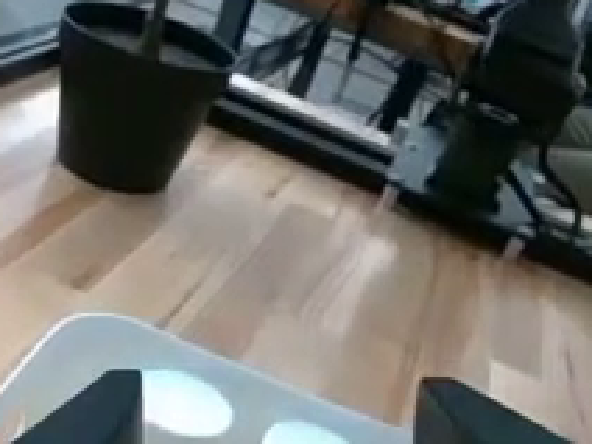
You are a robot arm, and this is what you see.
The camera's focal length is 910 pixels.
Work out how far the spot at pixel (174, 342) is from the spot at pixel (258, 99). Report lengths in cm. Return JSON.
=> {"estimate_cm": 54.6}
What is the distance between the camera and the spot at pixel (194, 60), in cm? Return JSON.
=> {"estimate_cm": 64.5}
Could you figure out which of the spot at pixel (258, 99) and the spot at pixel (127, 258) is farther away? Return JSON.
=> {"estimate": "spot at pixel (258, 99)"}
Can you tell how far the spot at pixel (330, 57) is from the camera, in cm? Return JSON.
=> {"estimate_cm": 229.3}
